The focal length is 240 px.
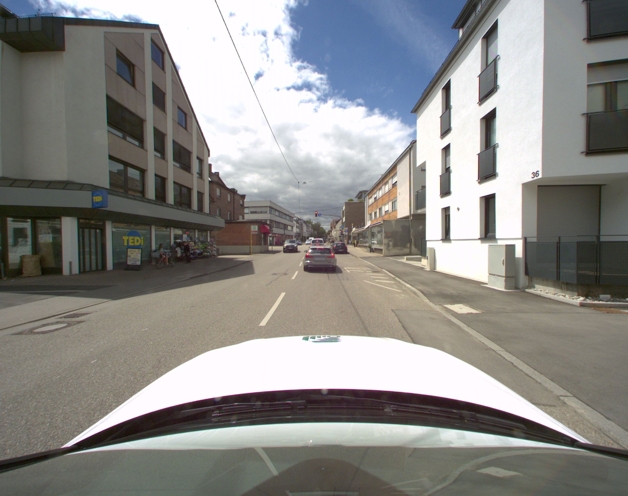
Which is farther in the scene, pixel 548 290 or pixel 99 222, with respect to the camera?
pixel 99 222

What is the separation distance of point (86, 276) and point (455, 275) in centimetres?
1635

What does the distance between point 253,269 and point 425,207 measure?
440 inches

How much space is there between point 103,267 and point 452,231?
17.1 m

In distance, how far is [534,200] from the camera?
699 cm

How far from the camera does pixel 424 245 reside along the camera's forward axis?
1398 centimetres

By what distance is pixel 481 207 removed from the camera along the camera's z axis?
8.88m

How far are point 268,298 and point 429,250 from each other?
9.55 m

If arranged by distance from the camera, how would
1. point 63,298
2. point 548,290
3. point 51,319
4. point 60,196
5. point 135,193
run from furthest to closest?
1. point 135,193
2. point 60,196
3. point 63,298
4. point 548,290
5. point 51,319

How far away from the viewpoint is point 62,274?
34.9 feet

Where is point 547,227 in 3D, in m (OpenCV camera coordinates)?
(7.24, -0.61, 7.16)

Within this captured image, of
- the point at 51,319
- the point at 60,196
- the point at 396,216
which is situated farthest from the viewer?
the point at 396,216

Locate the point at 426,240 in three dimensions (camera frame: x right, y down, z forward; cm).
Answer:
(653, -44, 1350)

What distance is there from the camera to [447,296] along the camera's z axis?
21.5ft

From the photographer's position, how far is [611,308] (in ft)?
16.7

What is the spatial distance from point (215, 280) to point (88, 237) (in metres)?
6.69

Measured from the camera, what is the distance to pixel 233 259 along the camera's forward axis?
22321 mm

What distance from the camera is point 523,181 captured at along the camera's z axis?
6.90 meters

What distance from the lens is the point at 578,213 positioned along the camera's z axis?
23.5 feet

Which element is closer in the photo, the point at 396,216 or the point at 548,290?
the point at 548,290

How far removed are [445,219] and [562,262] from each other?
6.17 m

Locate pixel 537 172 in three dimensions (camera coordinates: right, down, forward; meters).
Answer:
(6.20, -2.07, 6.40)

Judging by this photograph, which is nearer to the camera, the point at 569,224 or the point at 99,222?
the point at 569,224
